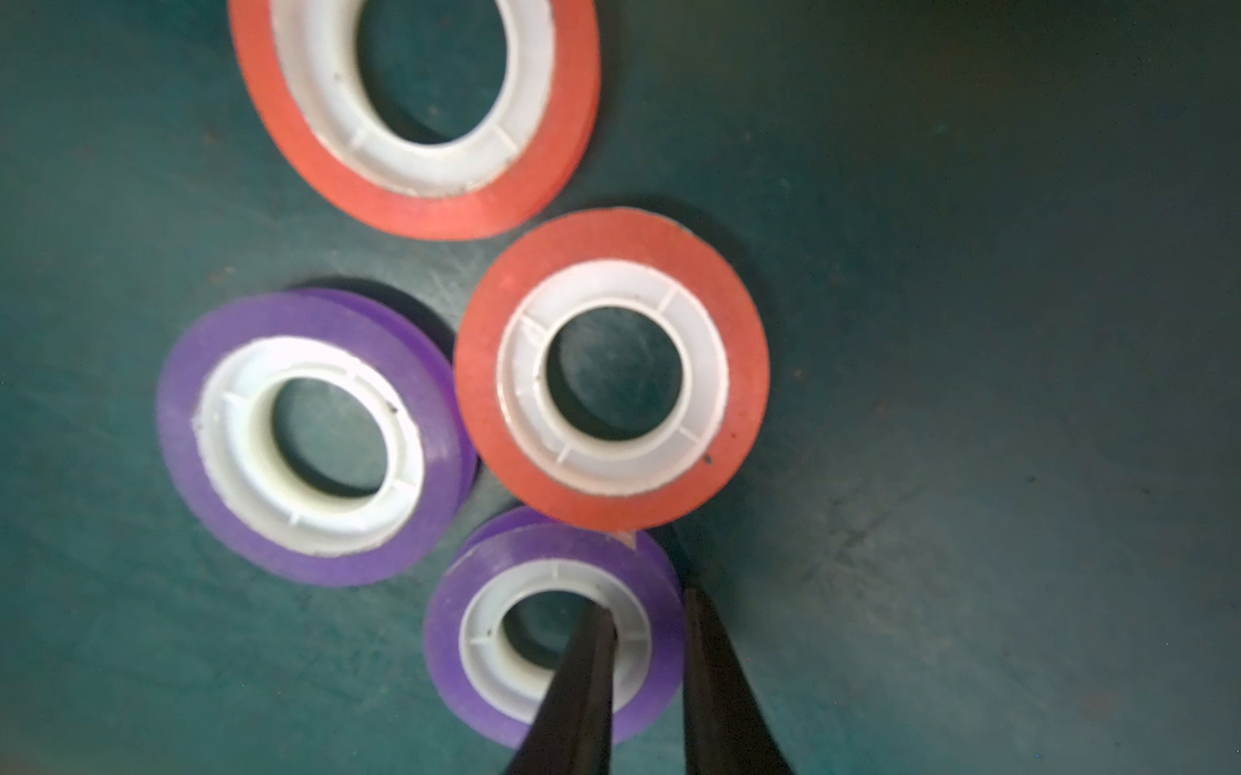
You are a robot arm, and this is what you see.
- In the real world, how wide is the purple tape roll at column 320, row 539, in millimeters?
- About 55 millimeters
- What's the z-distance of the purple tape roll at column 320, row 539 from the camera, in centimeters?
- About 8.5 centimeters
